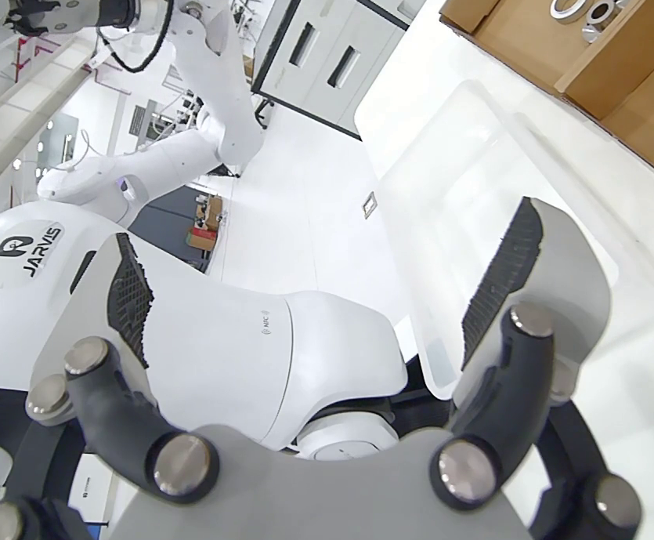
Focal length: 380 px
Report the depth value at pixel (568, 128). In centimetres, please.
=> It's roughly 38.8 centimetres from the lens.
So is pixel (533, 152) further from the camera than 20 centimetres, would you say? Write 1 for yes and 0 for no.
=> 1
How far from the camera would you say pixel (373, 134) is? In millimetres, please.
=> About 831 millimetres from the camera.
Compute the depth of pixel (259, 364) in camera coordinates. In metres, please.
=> 0.504 metres from the camera.
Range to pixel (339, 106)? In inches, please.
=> It's 43.1 inches away.
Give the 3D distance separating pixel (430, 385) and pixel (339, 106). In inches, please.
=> About 37.5 inches, straight-line.
